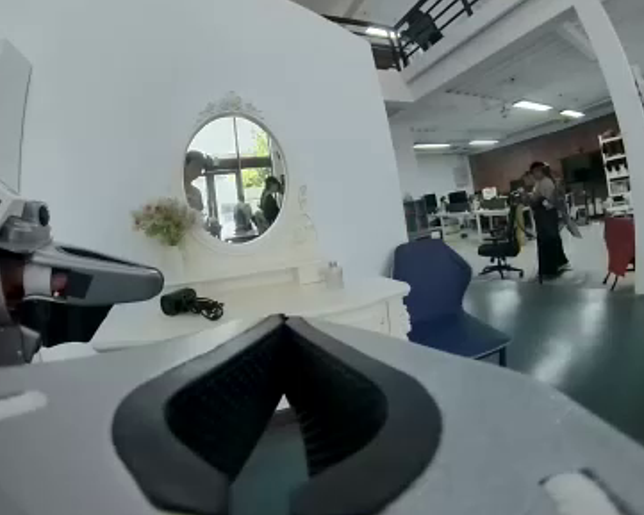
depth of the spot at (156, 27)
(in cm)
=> About 80.2 cm
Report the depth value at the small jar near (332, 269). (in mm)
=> About 967 mm
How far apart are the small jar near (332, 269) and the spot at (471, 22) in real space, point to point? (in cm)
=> About 291.9 cm
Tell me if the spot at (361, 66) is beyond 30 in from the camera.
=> Yep
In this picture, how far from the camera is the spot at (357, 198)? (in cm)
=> About 130.9 cm
